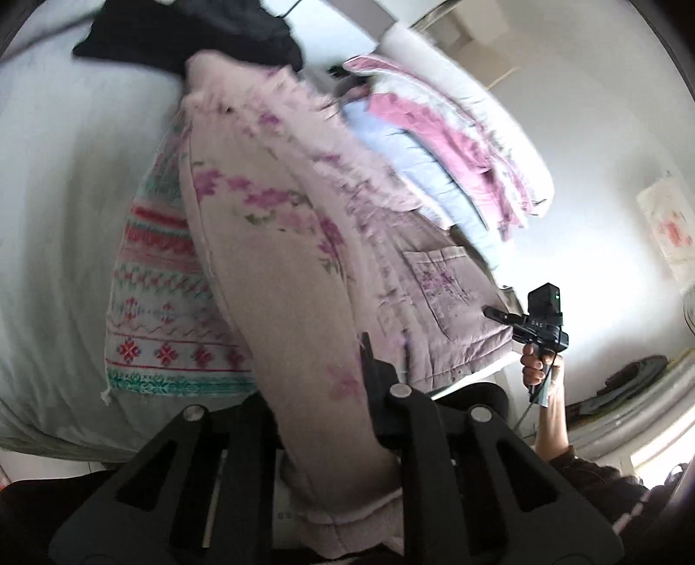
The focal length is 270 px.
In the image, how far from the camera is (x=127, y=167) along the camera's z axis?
8.37 inches

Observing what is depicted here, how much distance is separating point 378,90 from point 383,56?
0.442 ft

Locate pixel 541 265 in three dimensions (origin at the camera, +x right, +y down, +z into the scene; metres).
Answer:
(1.518, -0.082, 1.560)

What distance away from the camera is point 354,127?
701 mm

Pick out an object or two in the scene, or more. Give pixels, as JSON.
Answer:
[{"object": "black garment", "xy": [187, 34]}]

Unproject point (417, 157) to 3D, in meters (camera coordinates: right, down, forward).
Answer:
(0.257, -0.385, 0.777)

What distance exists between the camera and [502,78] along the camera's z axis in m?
1.727

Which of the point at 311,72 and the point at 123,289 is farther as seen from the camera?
the point at 311,72

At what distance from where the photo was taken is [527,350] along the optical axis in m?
0.376

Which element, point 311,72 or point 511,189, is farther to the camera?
point 311,72

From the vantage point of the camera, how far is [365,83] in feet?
2.205

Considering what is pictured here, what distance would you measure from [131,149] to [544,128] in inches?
104.53

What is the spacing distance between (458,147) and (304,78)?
0.651 meters

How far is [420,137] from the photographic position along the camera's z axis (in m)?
0.711

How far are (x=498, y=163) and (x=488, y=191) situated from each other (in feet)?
0.368

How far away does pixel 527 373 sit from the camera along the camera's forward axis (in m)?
0.378

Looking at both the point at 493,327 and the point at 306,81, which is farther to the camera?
the point at 306,81

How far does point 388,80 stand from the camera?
0.598 meters
